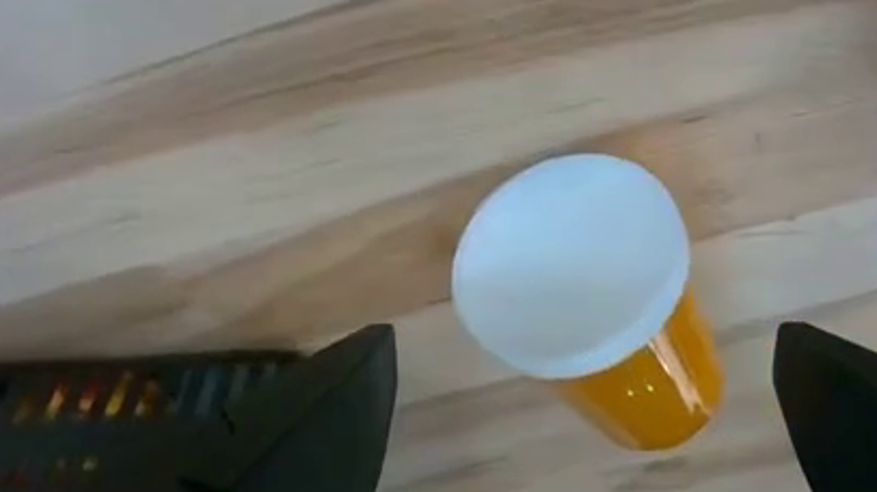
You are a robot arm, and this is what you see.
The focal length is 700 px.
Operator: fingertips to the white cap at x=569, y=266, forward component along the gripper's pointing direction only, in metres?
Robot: 0.020
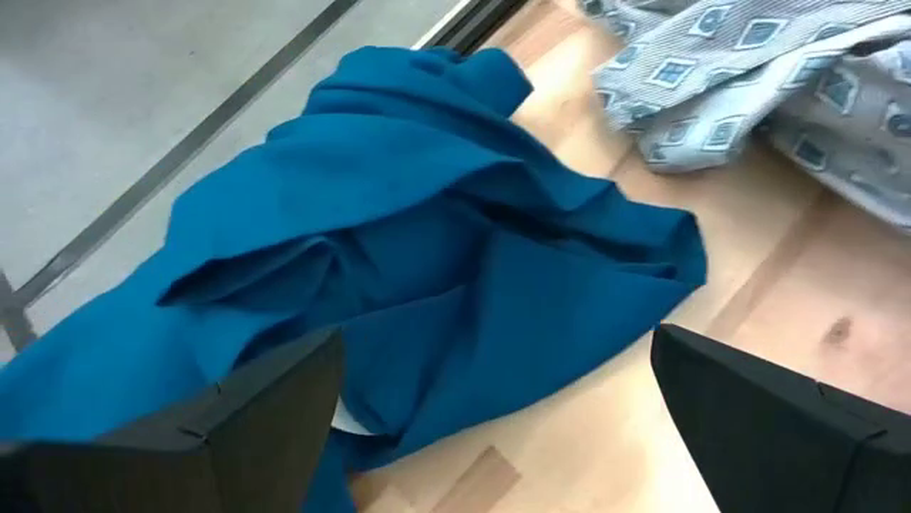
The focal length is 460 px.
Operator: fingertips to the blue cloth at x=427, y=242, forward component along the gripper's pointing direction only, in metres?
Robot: 0.122
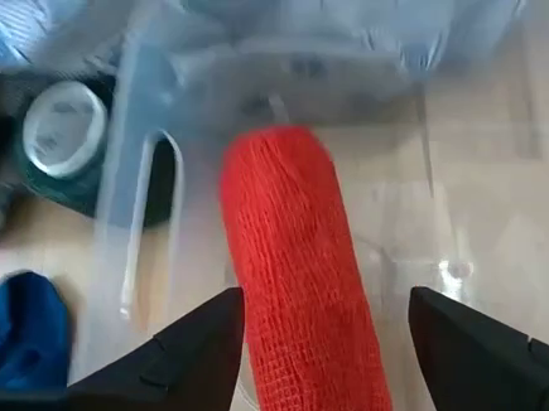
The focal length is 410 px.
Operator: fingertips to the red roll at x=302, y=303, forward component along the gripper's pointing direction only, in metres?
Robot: 0.006
